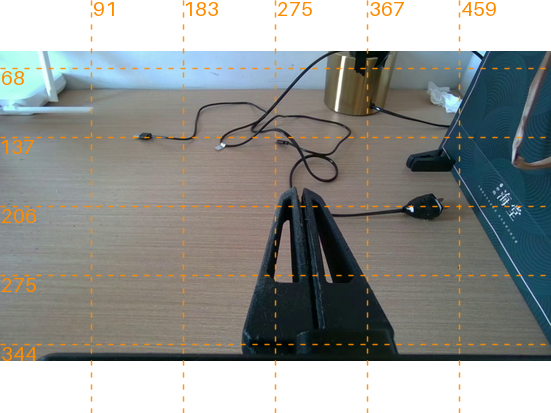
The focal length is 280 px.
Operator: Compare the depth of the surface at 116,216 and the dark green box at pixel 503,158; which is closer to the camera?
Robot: the dark green box at pixel 503,158
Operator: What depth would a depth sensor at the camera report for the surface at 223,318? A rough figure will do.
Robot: 27 centimeters
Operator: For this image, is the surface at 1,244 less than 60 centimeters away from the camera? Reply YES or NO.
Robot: YES
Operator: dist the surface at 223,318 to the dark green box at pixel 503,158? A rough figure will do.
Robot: 35 centimeters
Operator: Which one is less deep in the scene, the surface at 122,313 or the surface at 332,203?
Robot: the surface at 122,313
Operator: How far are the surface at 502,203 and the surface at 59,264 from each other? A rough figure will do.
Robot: 51 centimeters
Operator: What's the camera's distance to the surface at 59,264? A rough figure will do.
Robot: 31 centimeters
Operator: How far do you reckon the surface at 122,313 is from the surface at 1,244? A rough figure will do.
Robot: 20 centimeters
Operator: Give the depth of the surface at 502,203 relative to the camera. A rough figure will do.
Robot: 31 centimeters
